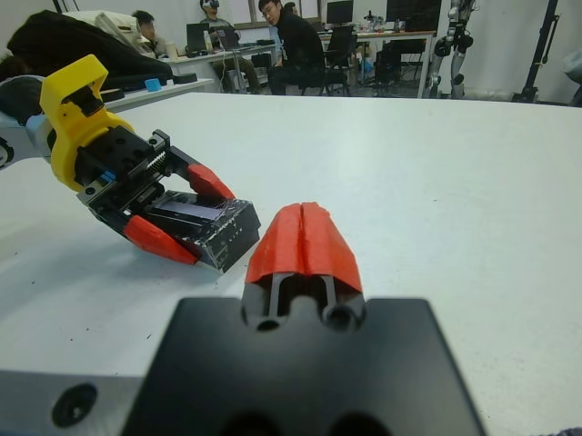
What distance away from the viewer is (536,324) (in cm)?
13.8

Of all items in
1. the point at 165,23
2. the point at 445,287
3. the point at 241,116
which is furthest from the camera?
the point at 165,23

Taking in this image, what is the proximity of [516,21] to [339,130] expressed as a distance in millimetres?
2968

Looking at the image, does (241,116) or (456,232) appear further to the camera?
(241,116)

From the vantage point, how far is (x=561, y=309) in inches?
5.62

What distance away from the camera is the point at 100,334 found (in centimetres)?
16.1

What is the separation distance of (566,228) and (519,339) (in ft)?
0.39

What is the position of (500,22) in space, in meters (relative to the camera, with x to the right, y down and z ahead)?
(1.718, -1.825, 2.250)

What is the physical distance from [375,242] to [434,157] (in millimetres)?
170

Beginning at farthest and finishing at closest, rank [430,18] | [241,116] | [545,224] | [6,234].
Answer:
[430,18], [241,116], [6,234], [545,224]

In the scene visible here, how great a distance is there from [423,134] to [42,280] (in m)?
0.43

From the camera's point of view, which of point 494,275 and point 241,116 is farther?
point 241,116

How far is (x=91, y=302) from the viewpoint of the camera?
18.2cm

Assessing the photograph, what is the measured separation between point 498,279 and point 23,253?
0.37 meters

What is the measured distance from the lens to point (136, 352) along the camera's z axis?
150mm

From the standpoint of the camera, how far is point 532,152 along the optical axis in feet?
0.97

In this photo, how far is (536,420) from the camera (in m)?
0.10

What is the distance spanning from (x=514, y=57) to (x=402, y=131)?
2938mm

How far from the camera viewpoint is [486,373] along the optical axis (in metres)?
0.12

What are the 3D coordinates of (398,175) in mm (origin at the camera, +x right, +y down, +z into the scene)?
(102, -61, 279)

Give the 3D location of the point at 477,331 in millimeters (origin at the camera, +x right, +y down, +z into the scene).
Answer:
(91, 50, 138)

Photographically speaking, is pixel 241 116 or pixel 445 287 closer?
pixel 445 287

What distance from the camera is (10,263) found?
22.6cm
